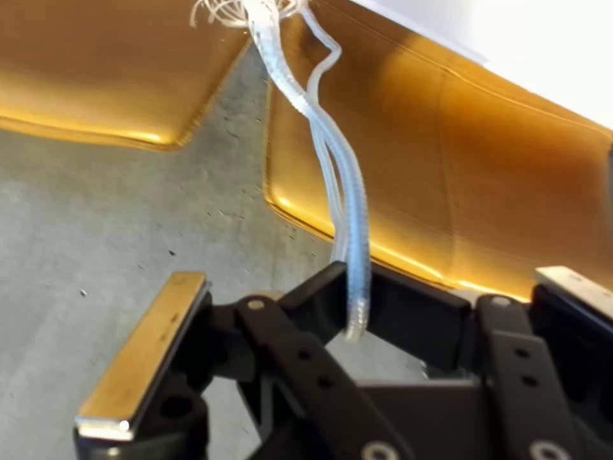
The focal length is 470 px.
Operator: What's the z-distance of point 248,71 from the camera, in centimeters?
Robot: About 69.4 cm.
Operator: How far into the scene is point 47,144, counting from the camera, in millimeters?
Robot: About 456 mm.
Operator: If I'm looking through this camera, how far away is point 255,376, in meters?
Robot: About 0.114 m.
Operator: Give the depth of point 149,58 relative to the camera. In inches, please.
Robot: About 13.3 in.
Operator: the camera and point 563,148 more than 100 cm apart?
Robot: No.
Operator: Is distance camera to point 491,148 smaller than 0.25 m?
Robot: No.
